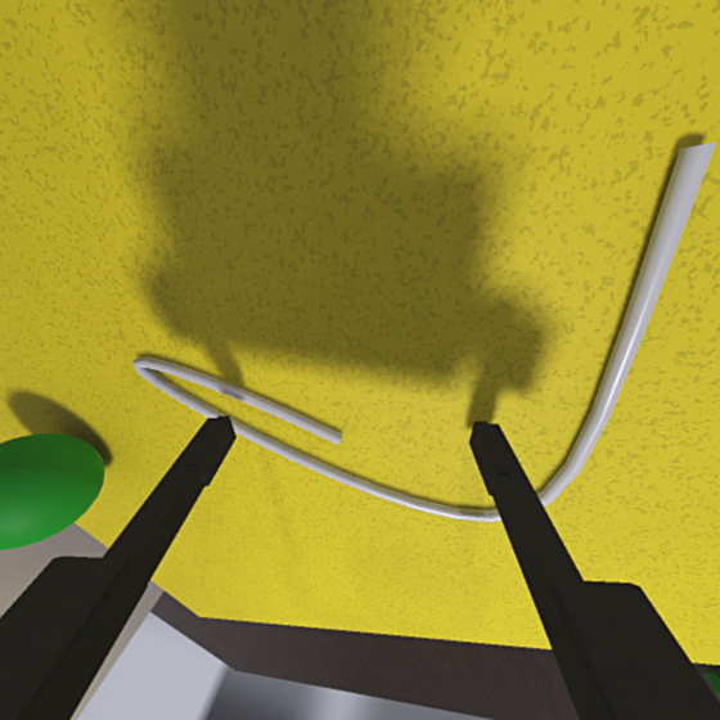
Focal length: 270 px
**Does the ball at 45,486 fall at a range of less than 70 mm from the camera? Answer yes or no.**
no

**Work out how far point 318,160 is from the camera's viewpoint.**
86 mm

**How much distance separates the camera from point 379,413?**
131 mm

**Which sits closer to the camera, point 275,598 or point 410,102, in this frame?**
point 410,102

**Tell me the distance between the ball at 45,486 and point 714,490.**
333 mm

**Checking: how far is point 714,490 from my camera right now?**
115 mm

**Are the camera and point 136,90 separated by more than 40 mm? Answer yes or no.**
yes

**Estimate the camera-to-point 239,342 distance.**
128 mm

